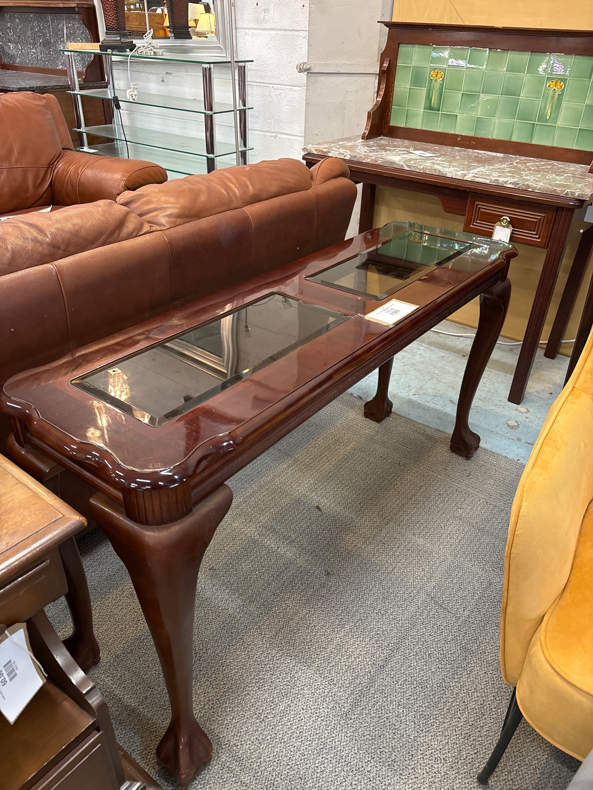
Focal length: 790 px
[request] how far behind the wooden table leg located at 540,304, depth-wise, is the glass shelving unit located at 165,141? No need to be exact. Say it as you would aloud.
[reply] Eighty-seven centimetres
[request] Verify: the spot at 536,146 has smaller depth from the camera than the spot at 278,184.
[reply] No
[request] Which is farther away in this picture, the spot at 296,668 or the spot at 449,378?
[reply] The spot at 449,378
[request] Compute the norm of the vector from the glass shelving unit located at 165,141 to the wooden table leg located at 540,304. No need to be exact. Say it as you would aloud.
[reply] One hundred seventy-three centimetres
